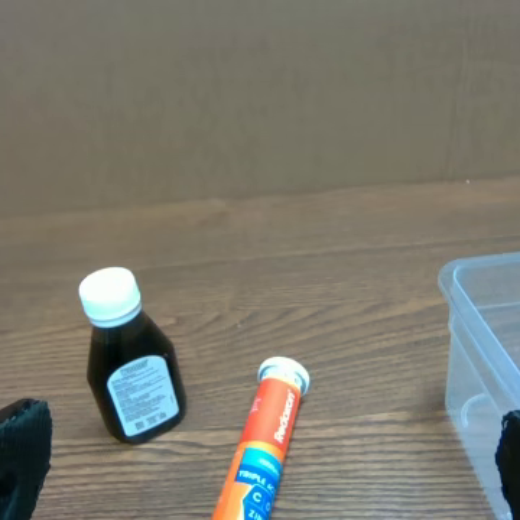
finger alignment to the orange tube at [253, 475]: Left: 0.010 m, down: 0.130 m.
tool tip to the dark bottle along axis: 0.141 m.
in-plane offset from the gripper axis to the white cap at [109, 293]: Left: 0.088 m, down: 0.054 m.
